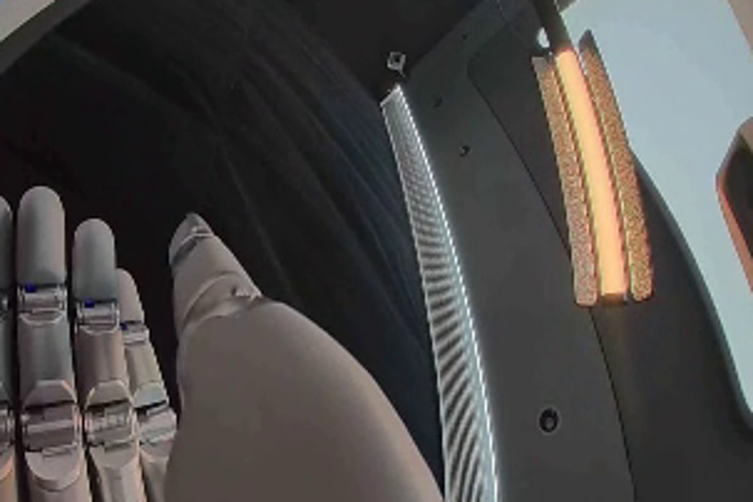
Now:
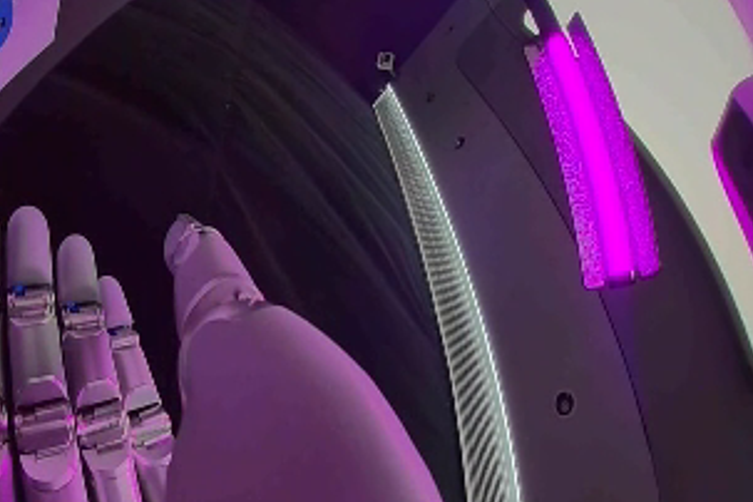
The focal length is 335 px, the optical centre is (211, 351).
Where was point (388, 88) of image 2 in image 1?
[397, 88]
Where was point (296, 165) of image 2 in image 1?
[298, 153]
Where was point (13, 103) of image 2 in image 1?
[10, 59]
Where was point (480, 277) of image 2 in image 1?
[475, 287]
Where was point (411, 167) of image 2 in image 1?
[414, 169]
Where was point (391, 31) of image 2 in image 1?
[403, 29]
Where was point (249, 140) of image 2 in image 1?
[251, 123]
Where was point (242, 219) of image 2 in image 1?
[238, 201]
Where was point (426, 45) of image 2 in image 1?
[438, 51]
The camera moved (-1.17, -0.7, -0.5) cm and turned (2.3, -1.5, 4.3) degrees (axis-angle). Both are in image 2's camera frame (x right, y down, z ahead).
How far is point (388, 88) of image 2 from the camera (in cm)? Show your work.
Match in image 1: (397, 88)
Lens distortion: too large to triangulate
Depth ≈ 241.1 cm
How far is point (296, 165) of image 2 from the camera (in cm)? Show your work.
Match in image 1: (298, 153)
Lens distortion: too large to triangulate
Depth ≈ 108.9 cm
